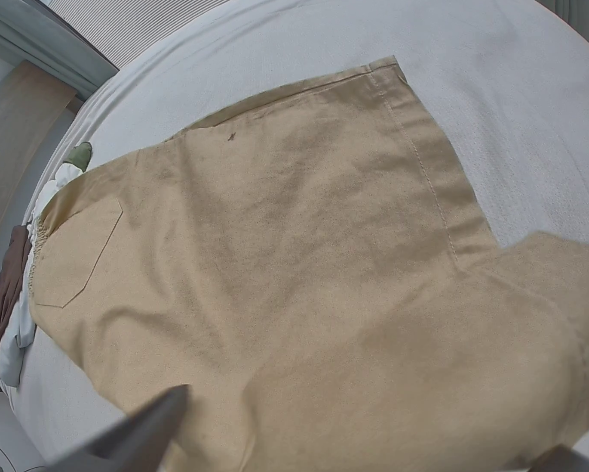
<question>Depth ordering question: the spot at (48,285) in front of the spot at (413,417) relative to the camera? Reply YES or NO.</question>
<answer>NO.</answer>
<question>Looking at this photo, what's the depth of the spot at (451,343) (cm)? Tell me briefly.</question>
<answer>Depth: 8.4 centimetres.</answer>
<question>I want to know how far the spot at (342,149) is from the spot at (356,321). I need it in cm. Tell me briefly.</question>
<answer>About 10.3 centimetres.</answer>
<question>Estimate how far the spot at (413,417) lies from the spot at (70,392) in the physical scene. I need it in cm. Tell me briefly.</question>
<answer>About 32.3 centimetres.</answer>
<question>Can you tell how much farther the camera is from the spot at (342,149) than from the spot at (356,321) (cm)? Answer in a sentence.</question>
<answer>The spot at (342,149) is 4.0 centimetres farther back.</answer>
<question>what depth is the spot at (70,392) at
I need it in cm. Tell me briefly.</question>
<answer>Roughly 13.0 centimetres from the viewpoint.</answer>
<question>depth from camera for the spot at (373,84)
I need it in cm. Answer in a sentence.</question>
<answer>Its depth is about 14.3 centimetres.</answer>
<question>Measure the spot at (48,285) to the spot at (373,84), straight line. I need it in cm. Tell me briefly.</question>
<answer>Around 33.5 centimetres, point to point.</answer>
